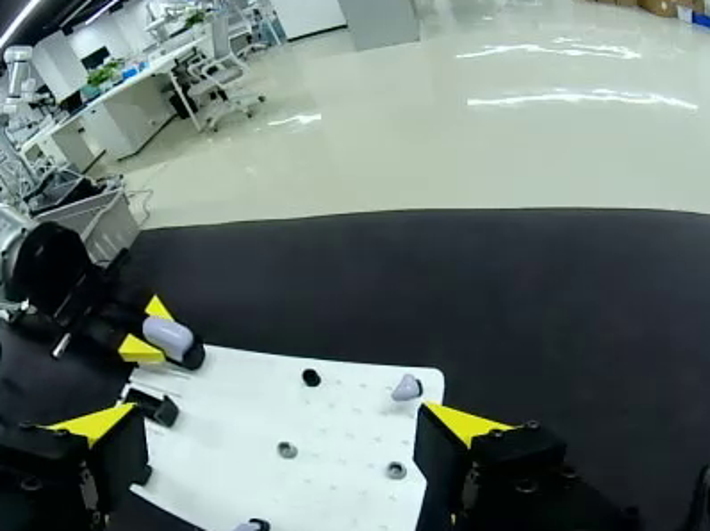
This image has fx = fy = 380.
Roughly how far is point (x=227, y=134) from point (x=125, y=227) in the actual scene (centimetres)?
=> 258.6 cm.
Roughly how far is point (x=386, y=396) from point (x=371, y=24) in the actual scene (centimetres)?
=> 384.3 cm.
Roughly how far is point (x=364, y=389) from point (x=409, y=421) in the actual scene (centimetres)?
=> 4.3 cm.
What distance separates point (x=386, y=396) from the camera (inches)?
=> 10.3 in.
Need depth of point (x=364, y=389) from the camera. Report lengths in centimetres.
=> 26.9 cm.
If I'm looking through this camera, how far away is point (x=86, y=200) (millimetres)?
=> 523 mm.
